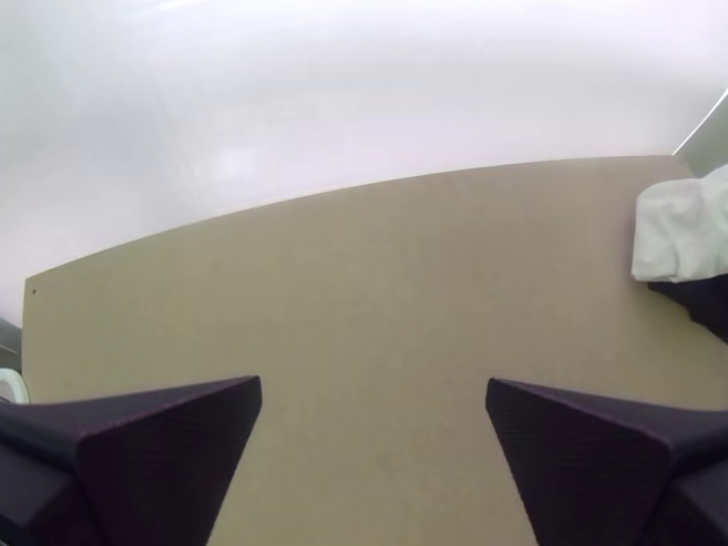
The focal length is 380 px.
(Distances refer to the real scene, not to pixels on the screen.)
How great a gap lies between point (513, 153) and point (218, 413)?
2.336 ft

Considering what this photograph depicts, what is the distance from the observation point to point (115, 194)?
0.486 meters

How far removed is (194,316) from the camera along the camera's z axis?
38.8cm

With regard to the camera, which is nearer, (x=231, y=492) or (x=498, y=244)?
(x=231, y=492)

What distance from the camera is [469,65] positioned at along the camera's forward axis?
466mm

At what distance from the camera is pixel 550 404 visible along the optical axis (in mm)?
68

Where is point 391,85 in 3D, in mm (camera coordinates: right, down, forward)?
(36, -255, 475)

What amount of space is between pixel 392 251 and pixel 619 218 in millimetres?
372

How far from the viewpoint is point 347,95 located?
474 mm

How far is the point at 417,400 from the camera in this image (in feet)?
1.202

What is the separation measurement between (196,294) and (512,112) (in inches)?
21.56

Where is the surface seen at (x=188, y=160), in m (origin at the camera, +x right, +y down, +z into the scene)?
(-0.248, -0.163, 0.487)

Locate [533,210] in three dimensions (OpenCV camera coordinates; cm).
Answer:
(23.0, -8.6, 48.0)

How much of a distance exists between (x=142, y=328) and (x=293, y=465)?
0.739 feet

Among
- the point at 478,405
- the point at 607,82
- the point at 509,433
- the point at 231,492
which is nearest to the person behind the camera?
the point at 509,433

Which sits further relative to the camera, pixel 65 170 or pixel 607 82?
pixel 607 82

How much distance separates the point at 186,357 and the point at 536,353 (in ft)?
1.263

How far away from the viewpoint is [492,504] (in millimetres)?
322

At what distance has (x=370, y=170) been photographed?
0.621 meters

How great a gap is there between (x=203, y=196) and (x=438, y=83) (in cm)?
39.3

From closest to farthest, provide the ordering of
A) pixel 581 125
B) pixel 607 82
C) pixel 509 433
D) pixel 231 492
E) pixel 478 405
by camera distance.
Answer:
pixel 509 433
pixel 231 492
pixel 478 405
pixel 607 82
pixel 581 125

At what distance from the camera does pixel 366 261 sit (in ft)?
1.407

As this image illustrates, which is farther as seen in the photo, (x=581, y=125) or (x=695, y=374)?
(x=581, y=125)
